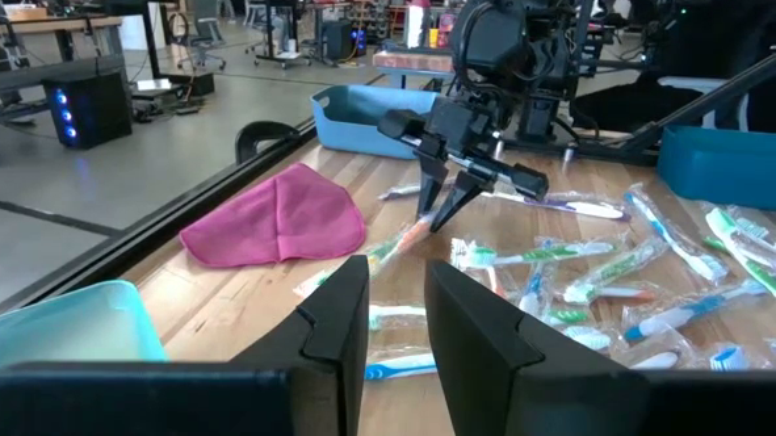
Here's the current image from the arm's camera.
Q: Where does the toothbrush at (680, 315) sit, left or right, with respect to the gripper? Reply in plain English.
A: To bring the tool in line with the toothbrush at (680, 315), nudge it right.
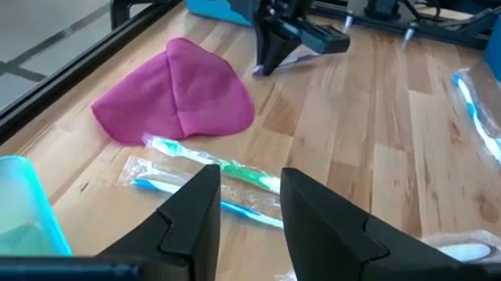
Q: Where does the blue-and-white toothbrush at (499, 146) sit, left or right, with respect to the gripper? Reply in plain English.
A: To bring the tool in line with the blue-and-white toothbrush at (499, 146), nudge it right.
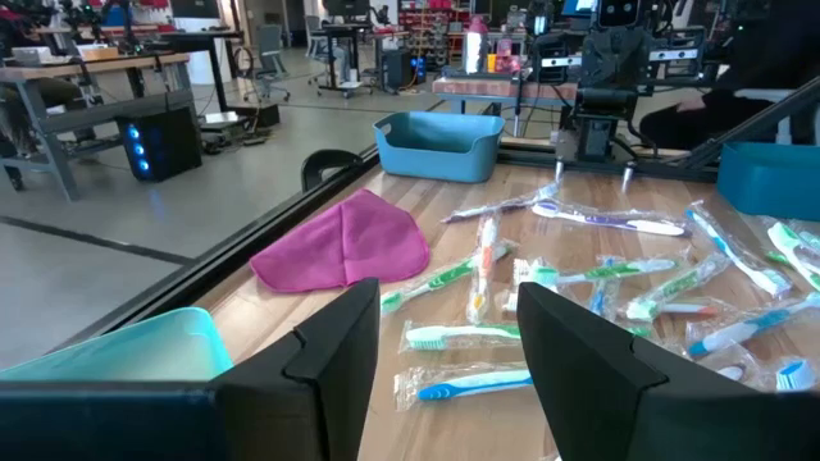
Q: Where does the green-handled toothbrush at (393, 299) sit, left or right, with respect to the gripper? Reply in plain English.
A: To bring the tool in line with the green-handled toothbrush at (393, 299), nudge it left.
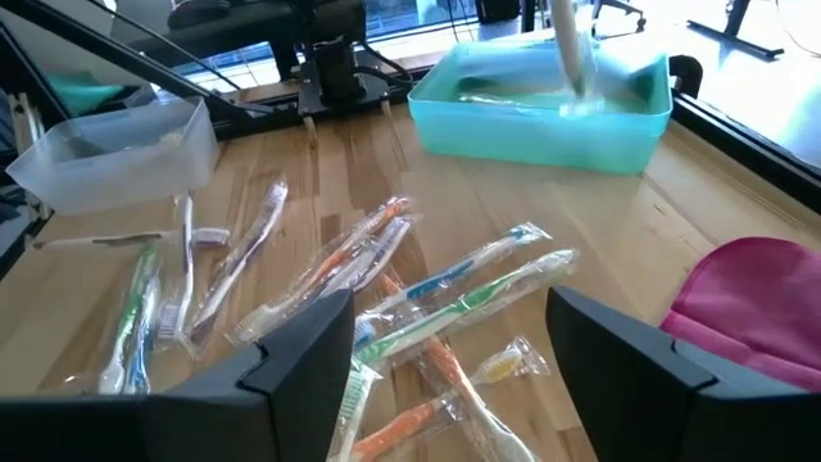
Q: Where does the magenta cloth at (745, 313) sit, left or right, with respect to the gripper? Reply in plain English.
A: To bring the tool in line with the magenta cloth at (745, 313), nudge it right.
